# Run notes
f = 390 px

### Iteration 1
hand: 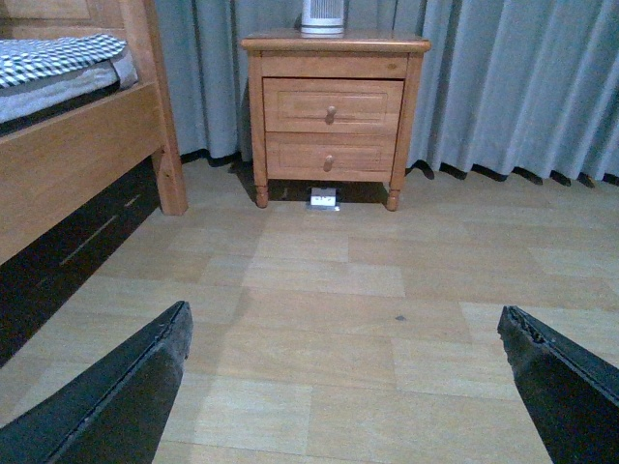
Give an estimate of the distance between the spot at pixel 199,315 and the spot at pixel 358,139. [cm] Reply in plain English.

I get 65.3 cm.

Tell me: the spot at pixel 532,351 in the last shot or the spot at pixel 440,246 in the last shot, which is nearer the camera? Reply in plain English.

The spot at pixel 532,351 in the last shot, by the look of it.


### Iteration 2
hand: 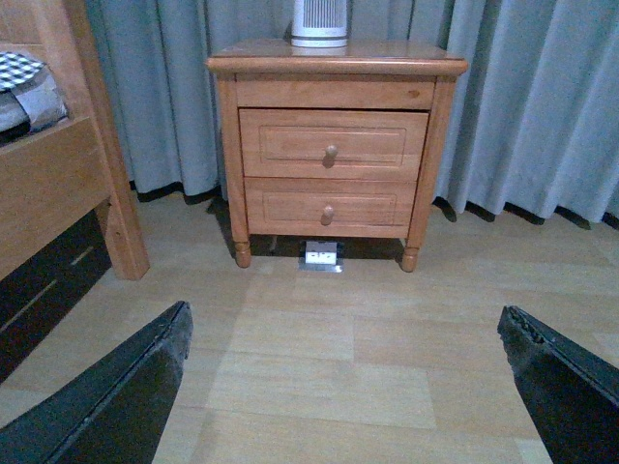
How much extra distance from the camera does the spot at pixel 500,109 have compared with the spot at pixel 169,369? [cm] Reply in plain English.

94.5 cm more distance.


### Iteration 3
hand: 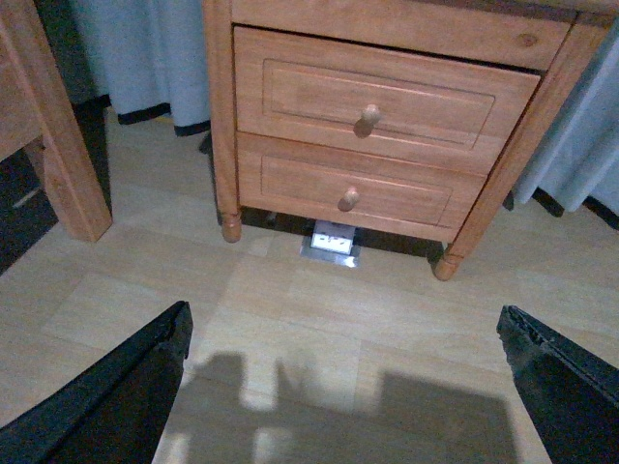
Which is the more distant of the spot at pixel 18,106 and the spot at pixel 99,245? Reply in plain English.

The spot at pixel 99,245 lies farther out.

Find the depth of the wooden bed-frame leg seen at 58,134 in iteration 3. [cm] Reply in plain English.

The camera is 59.2 cm from the wooden bed-frame leg seen at 58,134 in iteration 3.

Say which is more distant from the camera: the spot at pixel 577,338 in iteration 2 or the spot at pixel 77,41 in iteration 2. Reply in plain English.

The spot at pixel 577,338 in iteration 2 is the farther one.

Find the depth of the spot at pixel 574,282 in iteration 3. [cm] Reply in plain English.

78.1 cm, roughly.

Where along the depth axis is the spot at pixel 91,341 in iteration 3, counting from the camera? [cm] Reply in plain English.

Close to 60.1 cm.

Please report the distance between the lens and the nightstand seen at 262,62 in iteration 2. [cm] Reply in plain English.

It's about 69.3 cm away.

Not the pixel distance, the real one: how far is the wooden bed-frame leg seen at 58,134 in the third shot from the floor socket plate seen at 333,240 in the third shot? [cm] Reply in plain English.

50.0 cm

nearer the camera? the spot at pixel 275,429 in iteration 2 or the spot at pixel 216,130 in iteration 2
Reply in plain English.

It looks like the spot at pixel 275,429 in iteration 2 is nearer.

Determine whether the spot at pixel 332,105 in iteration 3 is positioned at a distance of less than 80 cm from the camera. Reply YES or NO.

YES

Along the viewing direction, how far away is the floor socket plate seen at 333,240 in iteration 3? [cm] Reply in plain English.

It's about 77.4 cm away.

